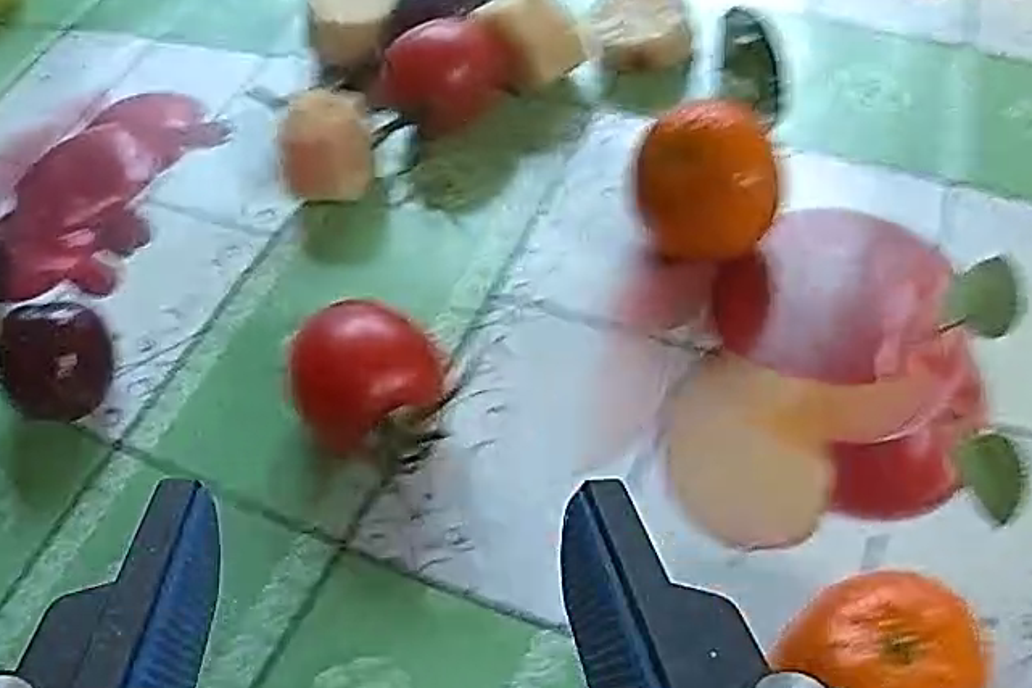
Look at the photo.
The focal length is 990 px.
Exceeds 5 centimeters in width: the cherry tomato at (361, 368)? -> No.
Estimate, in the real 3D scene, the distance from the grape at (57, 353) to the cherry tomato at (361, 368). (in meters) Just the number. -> 0.074
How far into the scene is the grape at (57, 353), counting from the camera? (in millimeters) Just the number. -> 215
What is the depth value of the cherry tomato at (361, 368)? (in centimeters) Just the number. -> 18.8
